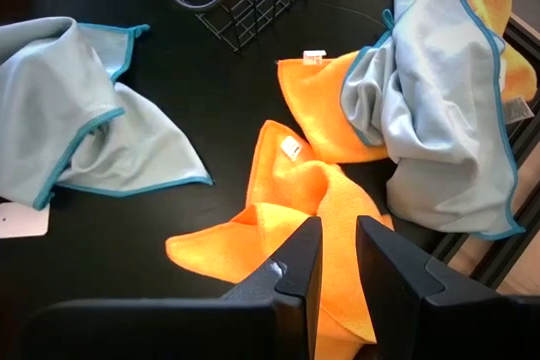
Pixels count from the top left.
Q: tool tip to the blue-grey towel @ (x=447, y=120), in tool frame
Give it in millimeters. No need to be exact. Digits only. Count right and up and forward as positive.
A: (95, 8, 166)
